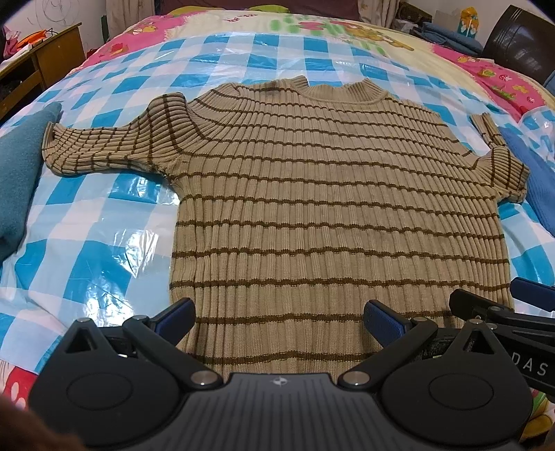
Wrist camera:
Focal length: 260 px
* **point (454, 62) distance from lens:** 70.8cm.
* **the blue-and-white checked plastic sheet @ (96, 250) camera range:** 17.7cm.
